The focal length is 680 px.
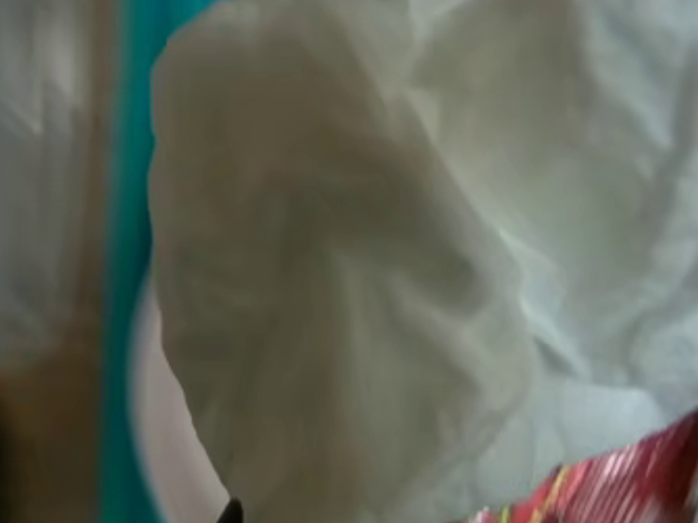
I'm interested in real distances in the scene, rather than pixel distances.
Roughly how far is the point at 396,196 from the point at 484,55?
28mm

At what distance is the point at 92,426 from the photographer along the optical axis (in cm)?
21.3

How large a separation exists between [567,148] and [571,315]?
24 mm

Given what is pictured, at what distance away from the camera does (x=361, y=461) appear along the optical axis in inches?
3.06

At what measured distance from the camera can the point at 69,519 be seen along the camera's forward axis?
8.50 inches

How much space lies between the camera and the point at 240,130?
9.7cm

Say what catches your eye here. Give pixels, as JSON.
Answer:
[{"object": "napkin", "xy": [469, 234]}]

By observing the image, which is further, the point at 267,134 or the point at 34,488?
the point at 34,488

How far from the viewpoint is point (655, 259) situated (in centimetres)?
10.2

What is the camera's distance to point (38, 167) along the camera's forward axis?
7.75 inches

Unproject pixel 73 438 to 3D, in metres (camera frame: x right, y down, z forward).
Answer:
(-0.089, 0.057, 0.213)

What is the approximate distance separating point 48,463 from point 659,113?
20.0cm

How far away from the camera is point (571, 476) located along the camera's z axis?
0.215 metres

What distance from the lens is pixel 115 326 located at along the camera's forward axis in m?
0.210

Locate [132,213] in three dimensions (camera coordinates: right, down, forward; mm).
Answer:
(-67, -15, 204)

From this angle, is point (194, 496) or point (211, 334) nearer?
point (211, 334)

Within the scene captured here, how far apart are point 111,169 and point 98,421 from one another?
81 mm
